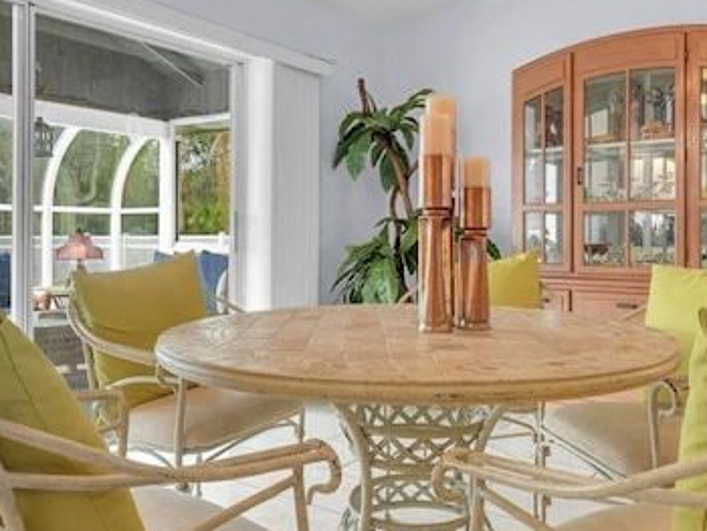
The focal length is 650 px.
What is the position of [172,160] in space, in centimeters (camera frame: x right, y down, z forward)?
(-95, -57, 350)

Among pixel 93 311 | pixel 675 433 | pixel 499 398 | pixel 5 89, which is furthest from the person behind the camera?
pixel 5 89

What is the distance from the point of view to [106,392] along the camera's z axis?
56.3 inches

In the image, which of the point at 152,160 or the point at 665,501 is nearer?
the point at 665,501

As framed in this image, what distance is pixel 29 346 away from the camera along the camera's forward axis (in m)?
0.81

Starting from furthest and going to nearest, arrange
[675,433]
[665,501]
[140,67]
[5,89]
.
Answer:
[140,67], [5,89], [675,433], [665,501]

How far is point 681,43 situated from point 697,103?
0.98 feet

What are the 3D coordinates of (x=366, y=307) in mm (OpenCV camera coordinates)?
(47, 128, 2018)

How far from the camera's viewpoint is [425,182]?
148 cm

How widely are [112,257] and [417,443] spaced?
2107 mm

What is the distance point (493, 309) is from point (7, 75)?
7.34ft

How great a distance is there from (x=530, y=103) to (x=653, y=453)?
7.83 ft

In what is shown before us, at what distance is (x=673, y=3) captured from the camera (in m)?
3.29

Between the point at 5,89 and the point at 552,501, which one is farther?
the point at 5,89

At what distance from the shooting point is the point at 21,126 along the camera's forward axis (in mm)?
2791

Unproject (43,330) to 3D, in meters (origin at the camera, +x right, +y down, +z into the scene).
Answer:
(-1.32, 0.27, 2.91)

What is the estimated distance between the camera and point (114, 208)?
321cm

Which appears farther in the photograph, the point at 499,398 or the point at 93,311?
the point at 93,311

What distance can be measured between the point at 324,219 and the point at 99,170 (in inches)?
58.0

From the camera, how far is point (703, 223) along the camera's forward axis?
2.88m

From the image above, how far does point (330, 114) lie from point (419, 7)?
96cm

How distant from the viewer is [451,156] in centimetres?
147

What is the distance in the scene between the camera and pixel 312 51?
395cm
